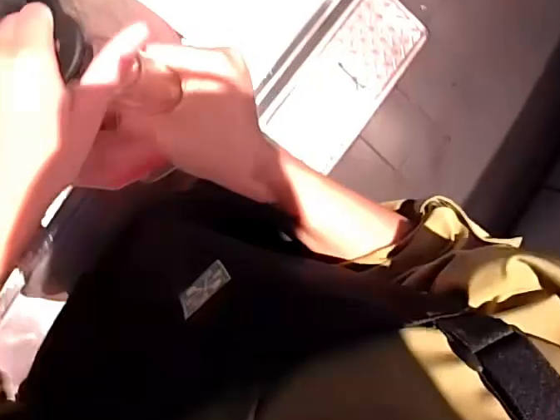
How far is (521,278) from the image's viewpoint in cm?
23.9

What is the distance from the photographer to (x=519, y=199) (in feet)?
5.12

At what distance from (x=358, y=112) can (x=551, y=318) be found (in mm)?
1260

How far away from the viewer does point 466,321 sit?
0.766 feet

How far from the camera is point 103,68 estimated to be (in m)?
0.24

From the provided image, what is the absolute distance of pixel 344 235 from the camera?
368 millimetres

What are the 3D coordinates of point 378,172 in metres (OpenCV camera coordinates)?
(0.280, -0.106, 1.438)

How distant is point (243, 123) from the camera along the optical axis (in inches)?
12.20

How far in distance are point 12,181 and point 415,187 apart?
1.33 m

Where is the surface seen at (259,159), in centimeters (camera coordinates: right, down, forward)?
(-1.2, -3.1, 31.8)

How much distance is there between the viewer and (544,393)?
0.18 metres

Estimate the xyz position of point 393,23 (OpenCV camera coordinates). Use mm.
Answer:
(357, -555, 1454)

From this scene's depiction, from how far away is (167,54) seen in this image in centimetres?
29.5

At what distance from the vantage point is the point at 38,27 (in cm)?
22.3
